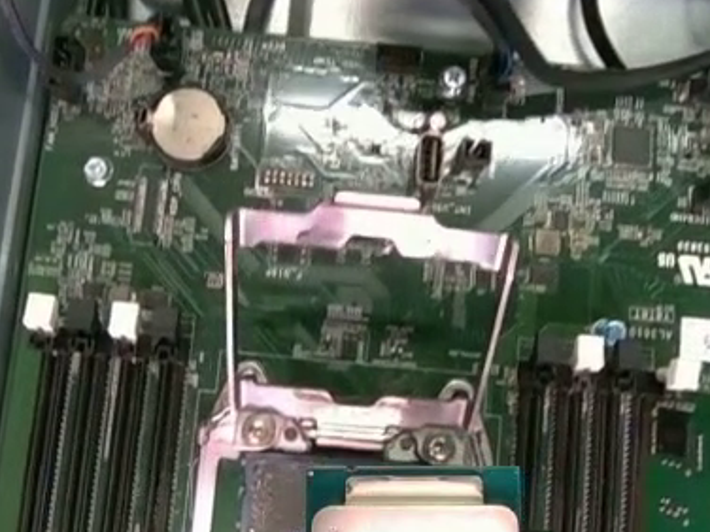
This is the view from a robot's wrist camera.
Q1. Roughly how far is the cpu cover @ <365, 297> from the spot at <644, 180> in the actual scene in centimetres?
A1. 8.5

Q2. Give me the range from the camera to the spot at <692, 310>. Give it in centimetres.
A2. 20.4

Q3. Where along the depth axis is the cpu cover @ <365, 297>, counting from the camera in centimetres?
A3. 20.2

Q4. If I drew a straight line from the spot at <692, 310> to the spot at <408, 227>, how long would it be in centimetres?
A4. 8.2

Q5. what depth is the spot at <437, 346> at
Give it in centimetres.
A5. 20.1

